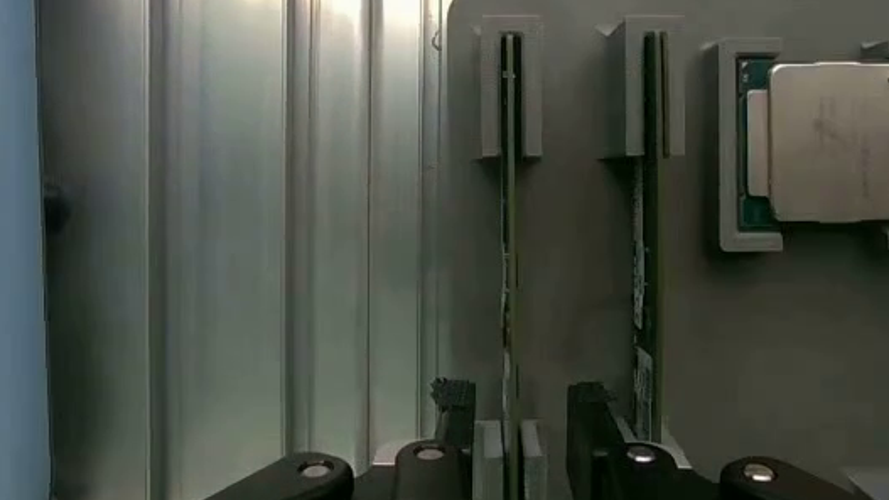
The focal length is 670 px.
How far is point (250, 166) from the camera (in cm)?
19.4
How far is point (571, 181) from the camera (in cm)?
18.9
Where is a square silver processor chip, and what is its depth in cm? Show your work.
Pixel: (839, 161)
Edge pixels: (837, 63), (837, 222)
Span in pixels = 222 - 63 = 159 px
Real span ≈ 4.3 cm
Depth = focal length × real span / span in pixels = 670 × 4.3 / 159 = 18.1 cm
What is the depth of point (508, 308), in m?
0.173
